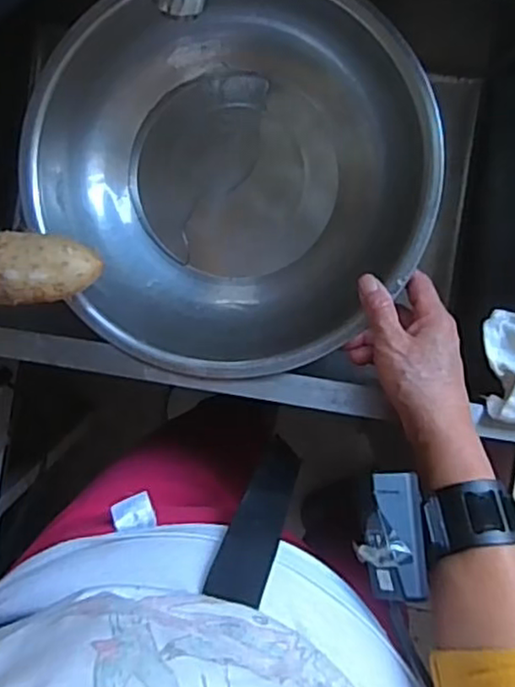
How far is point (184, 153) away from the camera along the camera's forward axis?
55.9cm

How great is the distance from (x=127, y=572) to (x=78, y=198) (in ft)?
0.954

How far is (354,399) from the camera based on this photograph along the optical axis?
50.6 centimetres

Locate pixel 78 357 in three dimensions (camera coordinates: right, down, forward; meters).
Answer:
(-0.139, 0.007, 0.510)

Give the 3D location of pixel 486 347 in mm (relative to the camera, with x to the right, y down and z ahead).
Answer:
(168, -1, 486)

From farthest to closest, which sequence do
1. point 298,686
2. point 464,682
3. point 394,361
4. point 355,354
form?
point 355,354 > point 394,361 > point 464,682 > point 298,686

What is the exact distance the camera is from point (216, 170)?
0.564 metres

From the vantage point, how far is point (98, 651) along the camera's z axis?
233mm

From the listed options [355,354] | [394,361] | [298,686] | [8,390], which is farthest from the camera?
[8,390]

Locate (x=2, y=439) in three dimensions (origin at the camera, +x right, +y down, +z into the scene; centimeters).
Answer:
(-30.8, 10.9, 81.0)

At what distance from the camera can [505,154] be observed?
0.586 metres

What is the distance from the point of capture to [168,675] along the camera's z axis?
9.23 inches

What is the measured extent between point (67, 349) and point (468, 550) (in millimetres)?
311

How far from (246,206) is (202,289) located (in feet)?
0.276

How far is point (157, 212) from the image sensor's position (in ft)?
1.856

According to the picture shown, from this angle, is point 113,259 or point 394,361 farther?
point 113,259

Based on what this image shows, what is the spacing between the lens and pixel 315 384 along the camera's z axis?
0.506 meters

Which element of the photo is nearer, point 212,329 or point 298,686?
point 298,686

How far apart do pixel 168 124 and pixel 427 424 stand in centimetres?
32.8

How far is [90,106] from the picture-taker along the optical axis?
0.511 m

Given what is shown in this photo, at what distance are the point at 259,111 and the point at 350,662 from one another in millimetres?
408

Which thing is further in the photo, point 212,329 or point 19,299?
point 212,329

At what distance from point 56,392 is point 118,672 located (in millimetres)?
1089
